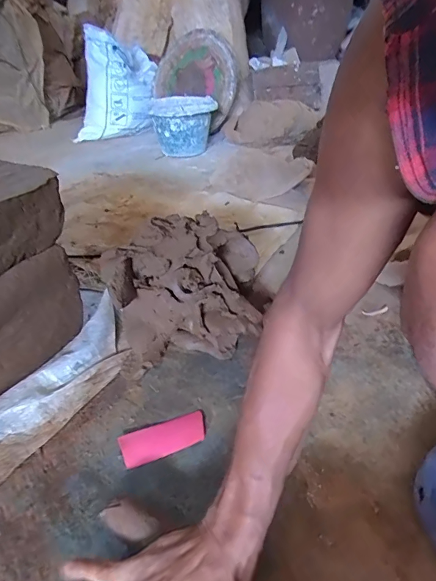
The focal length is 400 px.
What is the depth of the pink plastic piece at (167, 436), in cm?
51.1
